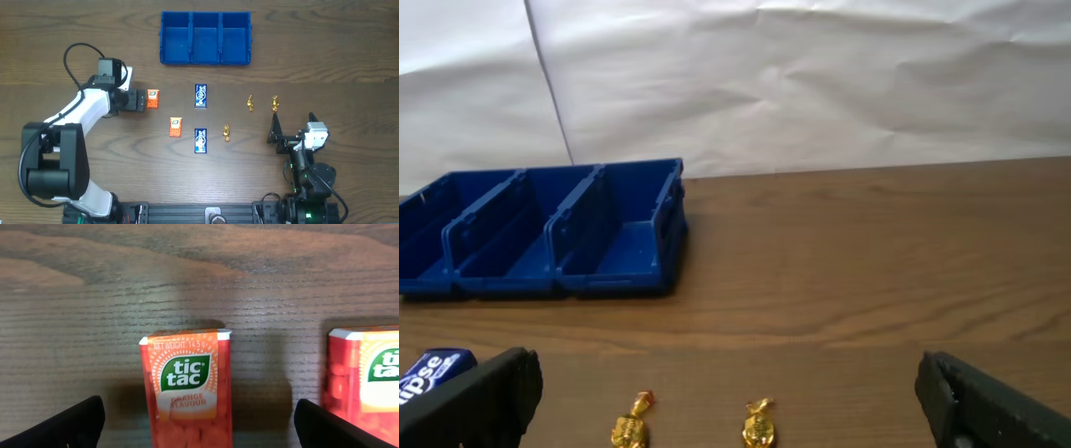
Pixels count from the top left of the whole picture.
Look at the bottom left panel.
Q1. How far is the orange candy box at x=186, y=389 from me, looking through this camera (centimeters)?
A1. 8.5 centimeters.

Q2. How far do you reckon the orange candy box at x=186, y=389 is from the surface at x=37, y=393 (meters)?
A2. 0.077 meters.

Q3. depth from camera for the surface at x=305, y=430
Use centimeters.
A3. 7.4 centimeters.

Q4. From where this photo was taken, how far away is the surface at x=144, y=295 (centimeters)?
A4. 9.4 centimeters.

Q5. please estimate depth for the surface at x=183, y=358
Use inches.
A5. 3.3 inches.

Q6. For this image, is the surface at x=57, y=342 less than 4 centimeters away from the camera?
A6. No.

